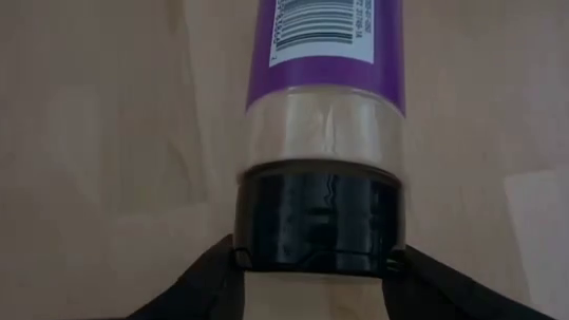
Input: Estimate depth: the black lid. Roughly is fine.
Output: About 76mm from the camera.
Input: length the black lid please
Roughly is fine.
Output: Around 41mm long.
Input: Report the point-to-point distance between the black lid at (x=320, y=220) and the purple jar label at (x=329, y=41). Roughly is fine.
Output: Around 43mm.
Input: camera to the purple jar label distance pls
Roughly is fine.
Output: About 82mm.
